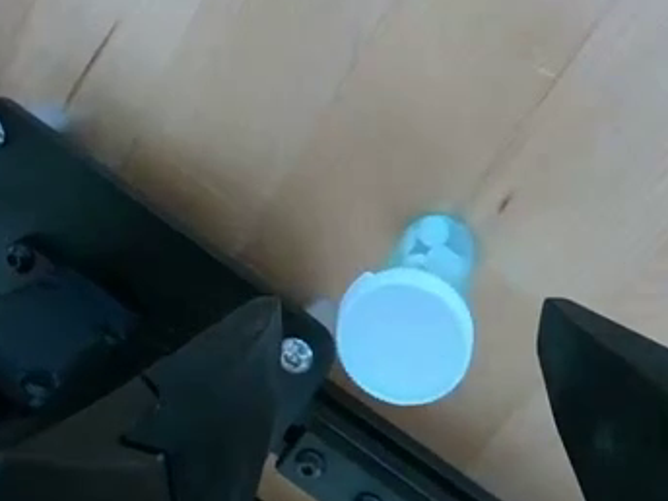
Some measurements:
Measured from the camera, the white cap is 0.12m away.
